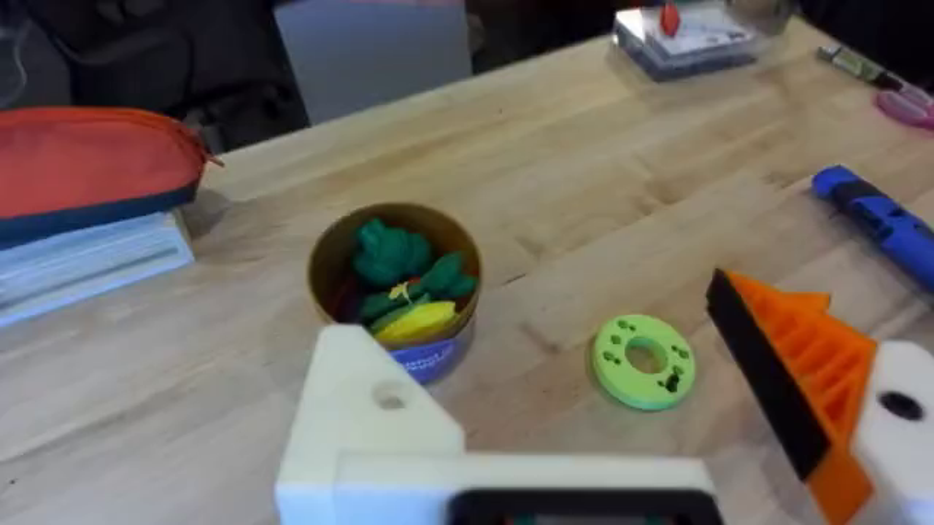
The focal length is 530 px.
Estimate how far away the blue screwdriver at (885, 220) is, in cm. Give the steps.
True size: about 4.6 cm
Edges: (870, 239), (899, 205)
Size in pixels = sqrt((899 - 870)^2 + (239 - 205)^2) = 45 px
Distance = focal length * true size / size in pixels = 530 * 4.6 / 45 = 54.2 cm
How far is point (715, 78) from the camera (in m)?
0.779
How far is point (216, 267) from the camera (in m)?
0.530
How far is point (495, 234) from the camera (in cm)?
57.6
